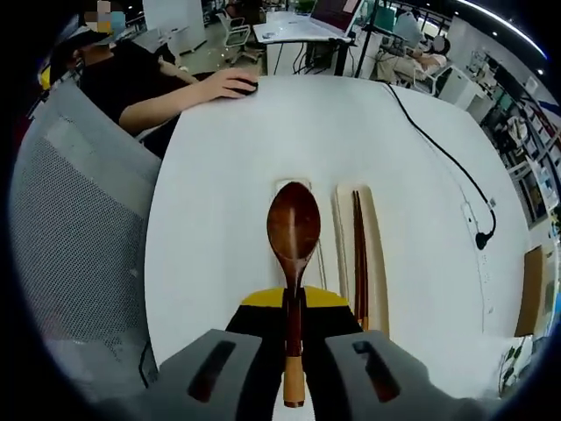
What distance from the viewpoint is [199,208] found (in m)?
0.243

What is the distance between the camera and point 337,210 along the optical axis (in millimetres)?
240

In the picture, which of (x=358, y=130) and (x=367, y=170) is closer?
(x=367, y=170)

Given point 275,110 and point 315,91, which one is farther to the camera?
point 315,91

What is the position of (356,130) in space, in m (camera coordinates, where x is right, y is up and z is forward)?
(0.131, 0.146, 0.327)

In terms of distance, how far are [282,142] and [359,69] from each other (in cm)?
181.6

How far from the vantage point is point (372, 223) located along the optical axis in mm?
219

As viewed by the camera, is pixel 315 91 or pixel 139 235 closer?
pixel 139 235

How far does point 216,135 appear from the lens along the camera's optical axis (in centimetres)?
31.0

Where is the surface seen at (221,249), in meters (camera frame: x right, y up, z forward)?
(-0.087, -0.057, 0.218)

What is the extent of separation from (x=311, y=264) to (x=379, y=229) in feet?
0.308

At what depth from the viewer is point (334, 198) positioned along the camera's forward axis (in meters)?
0.256

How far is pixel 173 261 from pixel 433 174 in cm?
47.8

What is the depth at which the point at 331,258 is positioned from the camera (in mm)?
218

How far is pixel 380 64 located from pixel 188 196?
6.669ft

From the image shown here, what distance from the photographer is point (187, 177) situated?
0.266 meters

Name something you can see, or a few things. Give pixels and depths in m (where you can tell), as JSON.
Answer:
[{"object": "cutlery case", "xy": [376, 254], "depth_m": 0.203}, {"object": "black cable", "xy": [451, 159]}, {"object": "white tabletop", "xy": [219, 174], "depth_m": 0.269}, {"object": "spoon", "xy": [292, 230], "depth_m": 0.136}]

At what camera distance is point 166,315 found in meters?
0.171
